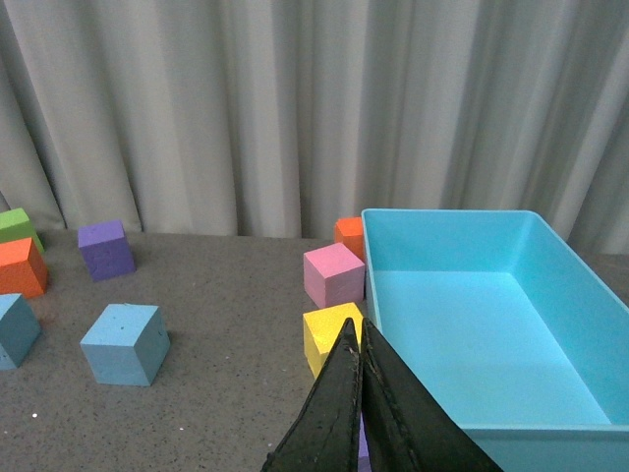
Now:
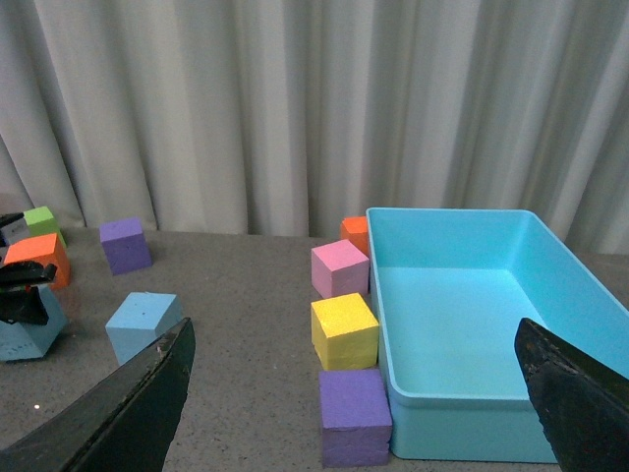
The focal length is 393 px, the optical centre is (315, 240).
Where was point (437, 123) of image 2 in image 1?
[436, 118]
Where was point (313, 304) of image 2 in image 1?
[305, 315]
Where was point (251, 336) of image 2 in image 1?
[239, 348]
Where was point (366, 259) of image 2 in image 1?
[361, 264]
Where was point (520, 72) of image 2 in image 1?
[523, 64]
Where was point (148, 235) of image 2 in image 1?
[132, 237]
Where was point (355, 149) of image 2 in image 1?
[349, 146]
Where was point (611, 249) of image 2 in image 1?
[616, 249]
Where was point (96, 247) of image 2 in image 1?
[77, 251]
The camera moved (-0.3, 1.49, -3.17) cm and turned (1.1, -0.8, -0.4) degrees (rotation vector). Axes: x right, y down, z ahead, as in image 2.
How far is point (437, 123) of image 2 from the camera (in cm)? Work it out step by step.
In image 1: (436, 118)
Lens distortion: small
Corrected for the turn = (436, 118) rotated by (-1.1, 0.8, 0.4) degrees = (442, 127)
Parallax in x = 442 - 437 = 5 px, too small to triangulate
Depth ≈ 61.2 cm
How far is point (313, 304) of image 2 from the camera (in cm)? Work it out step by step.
In image 1: (305, 315)
Lens distortion: small
Corrected for the turn = (305, 315) rotated by (-1.1, 0.8, 0.4) degrees = (310, 323)
Parallax in y = 323 - 304 = 19 px
Pixels from centre = 323 - 240 = 83 px
Depth = (focal length * move down - pixels from centre * move ahead) / parallax = (393 * 1.49 - 83 * (-3.17)) / 19 = (585.57 - (-263.11)) / 19 = 848.68 / 19 = 44.7 cm
